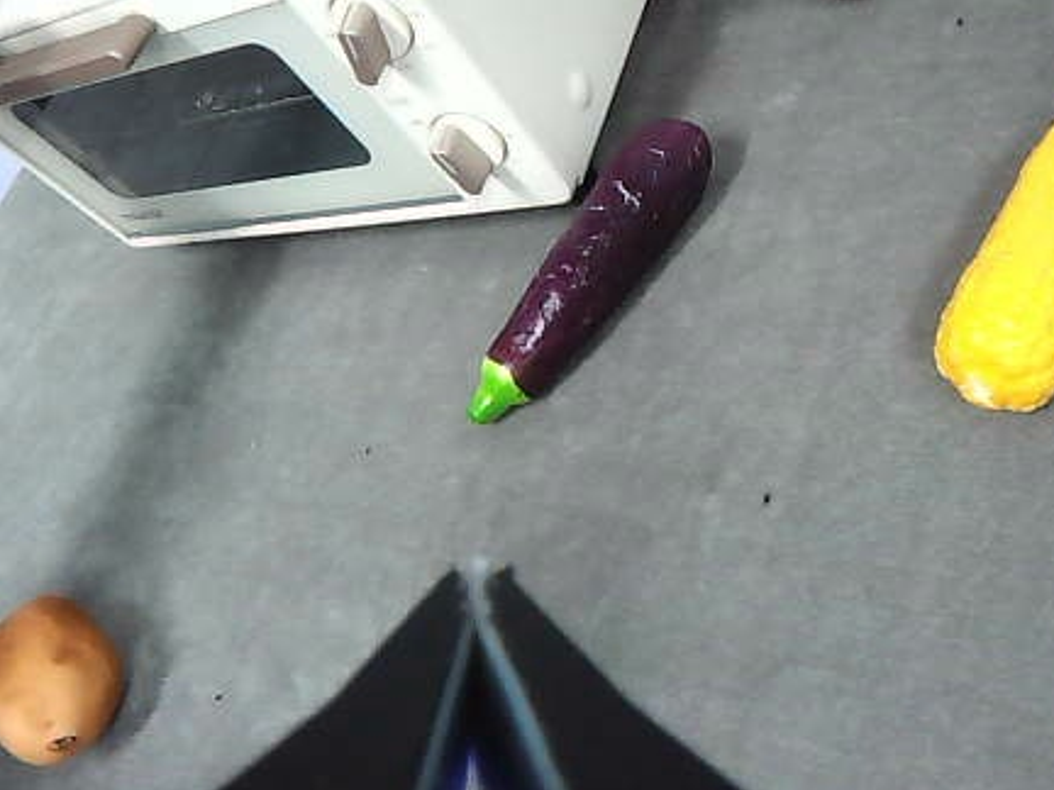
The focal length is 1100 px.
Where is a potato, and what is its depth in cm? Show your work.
Pixel: (54, 681)
Edge pixels: (0, 623), (96, 743)
Size in the image = sqrt((96 - 0)^2 + (743 - 623)^2) = 154 px
Real size ≈ 7.7 cm
Distance = focal length * real size / size in the image = 1100 * 7.7 / 154 = 55.0 cm
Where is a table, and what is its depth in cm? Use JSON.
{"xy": [298, 508], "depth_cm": 56.0}
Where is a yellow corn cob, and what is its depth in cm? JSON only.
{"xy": [1052, 245], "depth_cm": 36.6}
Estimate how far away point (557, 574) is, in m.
0.454
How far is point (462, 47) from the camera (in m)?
0.454
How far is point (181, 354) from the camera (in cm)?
69.2
